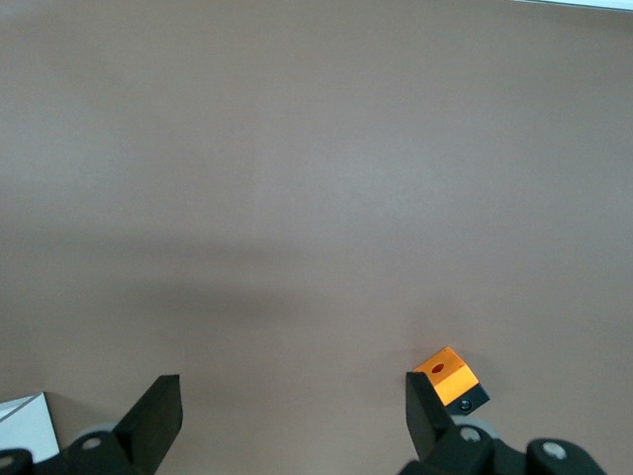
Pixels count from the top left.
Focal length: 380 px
measured distance the point at 65,164 to the point at 527,314 (m) ... 0.754
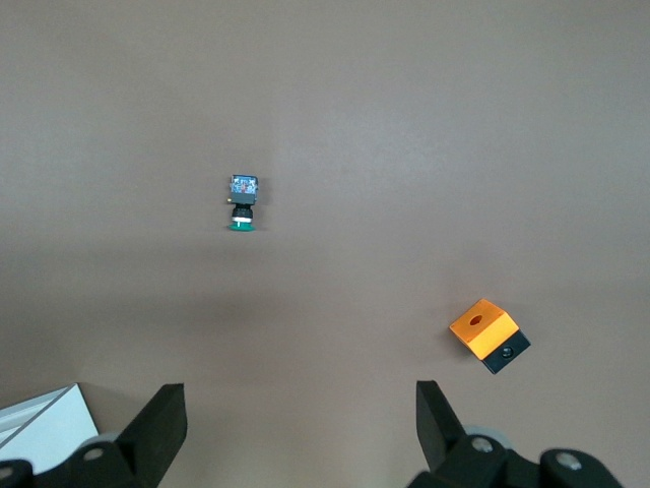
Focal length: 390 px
measured distance the point at 272,447 to the point at 501,68 (m) ... 0.686
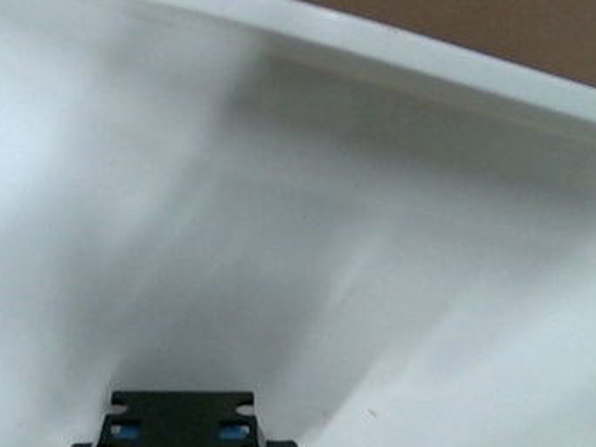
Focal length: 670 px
measured distance the point at 82,307 to the point at 9,408 (m) ... 0.032
